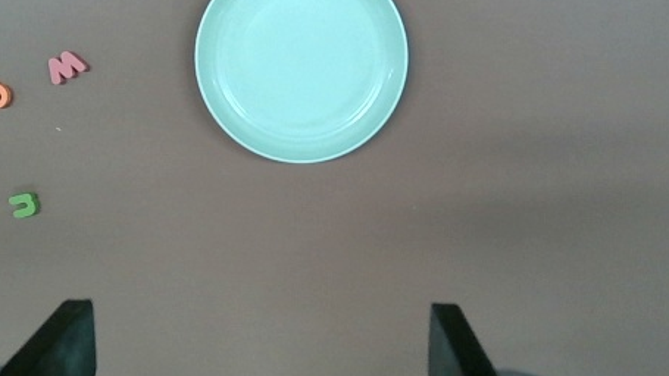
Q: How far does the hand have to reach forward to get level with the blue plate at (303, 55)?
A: 39.8 cm
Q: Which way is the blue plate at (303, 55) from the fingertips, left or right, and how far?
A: right 1.3 cm
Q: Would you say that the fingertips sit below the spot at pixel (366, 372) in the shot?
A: no
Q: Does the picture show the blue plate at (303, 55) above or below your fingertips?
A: above
